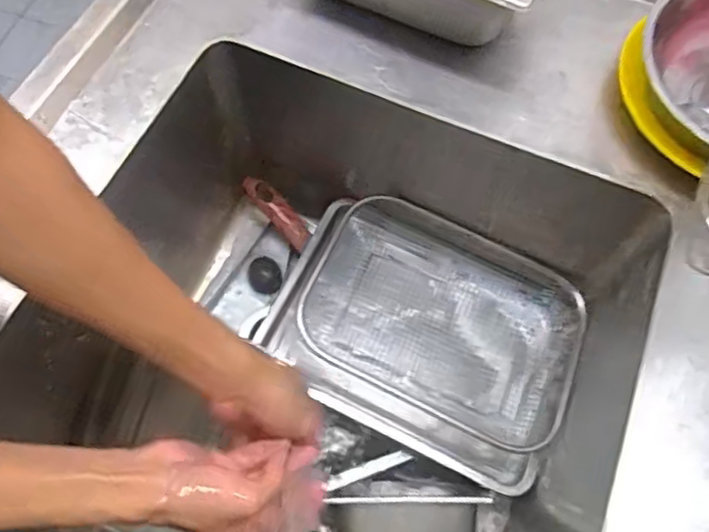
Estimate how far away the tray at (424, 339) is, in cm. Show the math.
Opposite edges: (319, 262), (571, 384)
Actual size ≈ 31.7 cm
Size in the image = √((571 - 319)² + (384 - 262)²) = 280 px
Focal length ≈ 630 px
Distance = focal length × actual size / size in the image = 630 × 31.7 / 280 = 71.3 cm
